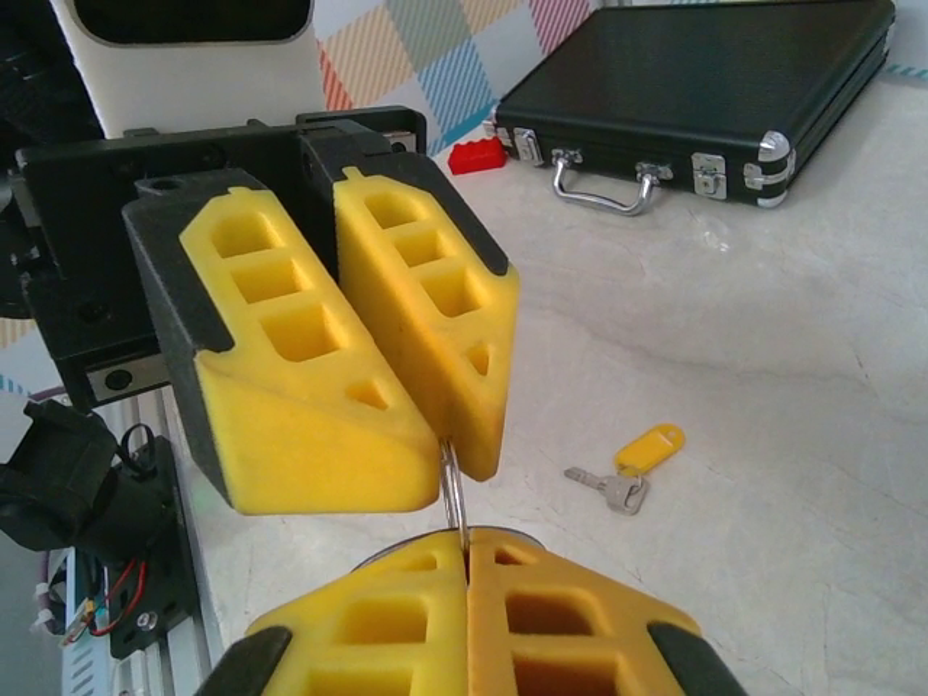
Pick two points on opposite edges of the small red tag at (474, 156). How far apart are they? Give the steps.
Physical span: about 6.9 cm
Endpoints: (446, 161), (505, 151)
Apparent span = sqrt((505 - 446)^2 + (161 - 151)^2) = 60 px
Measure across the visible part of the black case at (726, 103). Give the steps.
Physical span: about 31.0 cm
Endpoints: (499, 103), (851, 103)
Apparent span = 851 - 499 = 352 px
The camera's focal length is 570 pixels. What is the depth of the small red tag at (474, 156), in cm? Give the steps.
Distance from the camera = focal length * physical span / apparent span = 570 * 6.9 / 60 = 65.5 cm
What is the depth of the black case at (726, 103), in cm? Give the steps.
Distance from the camera = focal length * physical span / apparent span = 570 * 31.0 / 352 = 50.2 cm
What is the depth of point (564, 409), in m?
0.410
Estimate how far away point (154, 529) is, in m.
0.454
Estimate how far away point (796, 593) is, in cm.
28.9
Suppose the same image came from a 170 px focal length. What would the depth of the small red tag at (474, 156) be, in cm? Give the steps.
Distance from the camera = focal length * physical span / apparent span = 170 * 6.9 / 60 = 19.6 cm
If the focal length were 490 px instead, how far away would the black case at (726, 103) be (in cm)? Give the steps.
Distance from the camera = focal length * physical span / apparent span = 490 * 31.0 / 352 = 43.2 cm
